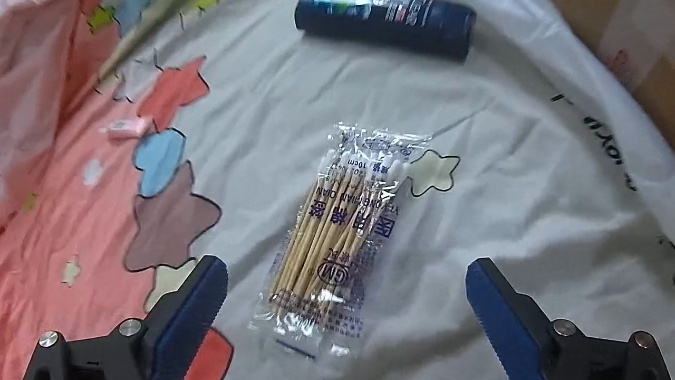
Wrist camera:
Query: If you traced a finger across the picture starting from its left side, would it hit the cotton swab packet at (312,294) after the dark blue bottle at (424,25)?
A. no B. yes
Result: A
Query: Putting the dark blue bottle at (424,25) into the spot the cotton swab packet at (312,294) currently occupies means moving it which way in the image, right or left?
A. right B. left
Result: B
